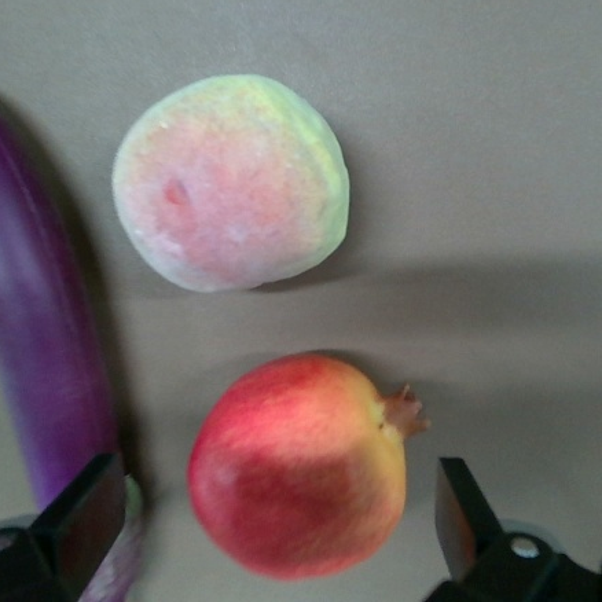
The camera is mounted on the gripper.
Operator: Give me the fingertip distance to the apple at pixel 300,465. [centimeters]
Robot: 0.5 cm.
